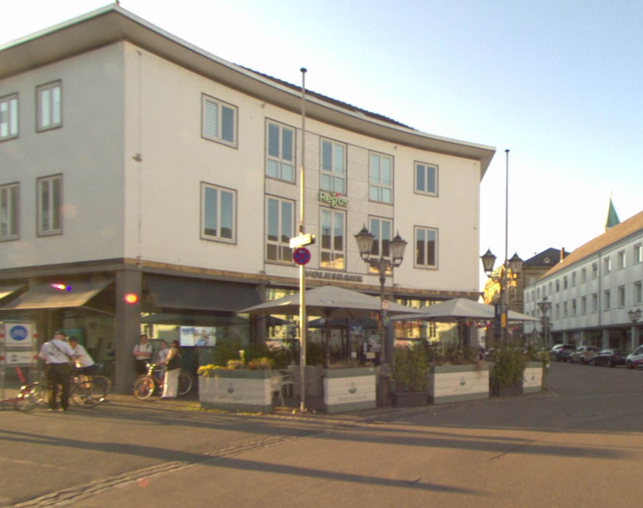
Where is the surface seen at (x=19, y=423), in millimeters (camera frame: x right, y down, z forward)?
(-6207, 3666, 10536)

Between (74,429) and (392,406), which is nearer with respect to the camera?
(74,429)

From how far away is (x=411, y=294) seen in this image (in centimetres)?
2074

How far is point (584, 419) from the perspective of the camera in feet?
27.0

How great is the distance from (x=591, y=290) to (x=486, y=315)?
134ft

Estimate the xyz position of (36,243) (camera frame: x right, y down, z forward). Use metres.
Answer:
(-9.20, -0.10, 17.88)

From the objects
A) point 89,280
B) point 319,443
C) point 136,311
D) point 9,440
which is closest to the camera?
point 319,443

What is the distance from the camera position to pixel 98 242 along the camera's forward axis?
1618 centimetres

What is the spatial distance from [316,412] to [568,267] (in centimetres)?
5565

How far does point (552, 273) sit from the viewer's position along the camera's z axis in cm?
6639

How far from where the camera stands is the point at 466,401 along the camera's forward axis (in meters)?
11.2

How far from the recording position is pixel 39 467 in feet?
21.8

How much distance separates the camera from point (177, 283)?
16547mm

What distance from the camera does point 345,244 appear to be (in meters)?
20.1

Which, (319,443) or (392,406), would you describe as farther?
(392,406)

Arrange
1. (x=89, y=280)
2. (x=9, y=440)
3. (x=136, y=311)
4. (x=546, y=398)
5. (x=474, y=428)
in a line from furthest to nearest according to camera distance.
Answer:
1. (x=89, y=280)
2. (x=136, y=311)
3. (x=546, y=398)
4. (x=9, y=440)
5. (x=474, y=428)

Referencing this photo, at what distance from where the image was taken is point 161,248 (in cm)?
1632

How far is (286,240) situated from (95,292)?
370 inches

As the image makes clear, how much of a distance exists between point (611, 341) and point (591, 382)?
38117 mm

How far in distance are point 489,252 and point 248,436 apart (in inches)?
338

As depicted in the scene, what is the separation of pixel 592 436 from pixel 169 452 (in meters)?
7.10

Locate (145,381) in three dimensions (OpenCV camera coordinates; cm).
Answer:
(-465, 358, 1321)

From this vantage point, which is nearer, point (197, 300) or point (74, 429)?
point (74, 429)
